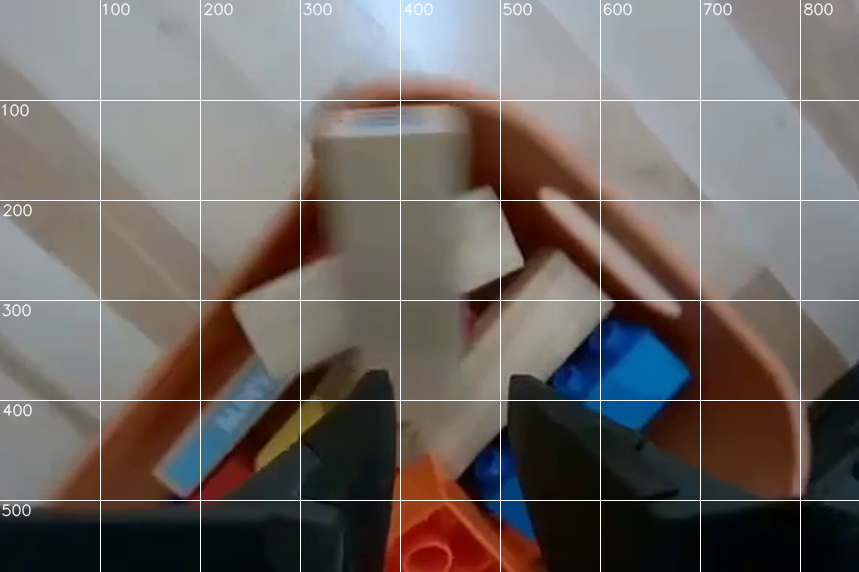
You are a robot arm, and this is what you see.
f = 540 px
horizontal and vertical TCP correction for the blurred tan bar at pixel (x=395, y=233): Left 1 centimeter and up 3 centimeters.
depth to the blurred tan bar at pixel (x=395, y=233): 12 centimeters.
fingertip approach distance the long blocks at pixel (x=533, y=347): 4 centimeters.
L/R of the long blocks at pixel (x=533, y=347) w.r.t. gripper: Right.
